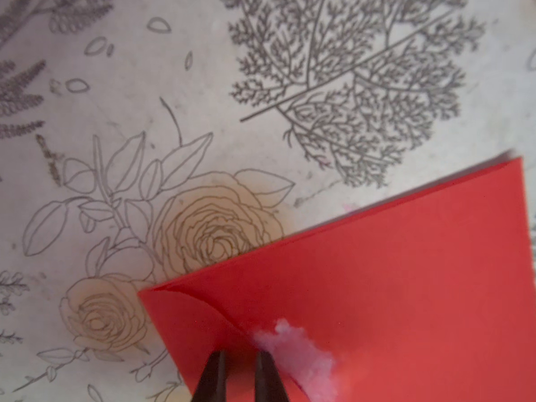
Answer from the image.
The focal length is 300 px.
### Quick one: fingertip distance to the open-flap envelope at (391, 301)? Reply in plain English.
The open-flap envelope lies roughly 4.7 cm from the fingertips.

